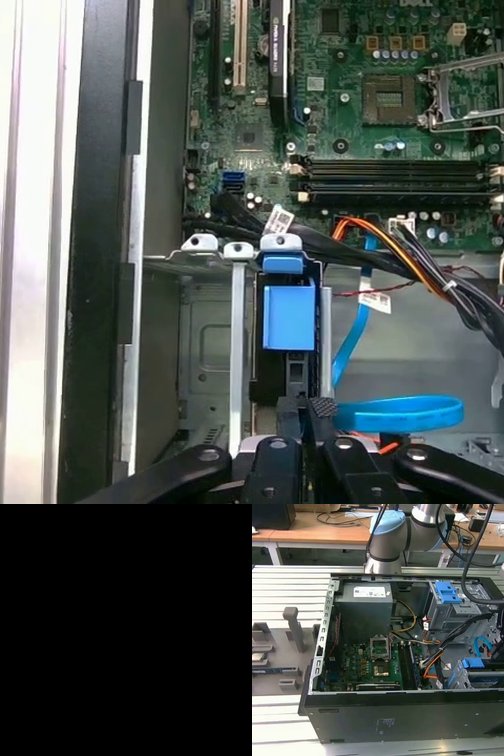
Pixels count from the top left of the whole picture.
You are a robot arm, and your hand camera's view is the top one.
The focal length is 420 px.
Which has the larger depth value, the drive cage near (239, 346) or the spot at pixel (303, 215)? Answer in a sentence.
Depth comparison of the drive cage near (239, 346) and the spot at pixel (303, 215): the farther is the spot at pixel (303, 215).
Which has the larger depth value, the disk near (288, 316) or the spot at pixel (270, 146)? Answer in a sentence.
Depth comparison of the disk near (288, 316) and the spot at pixel (270, 146): the farther is the spot at pixel (270, 146).
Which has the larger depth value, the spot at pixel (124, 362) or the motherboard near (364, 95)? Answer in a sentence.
Depth comparison of the spot at pixel (124, 362) and the motherboard near (364, 95): the farther is the motherboard near (364, 95).
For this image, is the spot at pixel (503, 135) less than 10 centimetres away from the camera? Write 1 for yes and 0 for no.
0
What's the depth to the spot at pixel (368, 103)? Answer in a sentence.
In this image, the depth of the spot at pixel (368, 103) is roughly 32.1 centimetres.
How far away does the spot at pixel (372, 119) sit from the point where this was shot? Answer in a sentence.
From the lens, the spot at pixel (372, 119) is about 31.8 centimetres away.
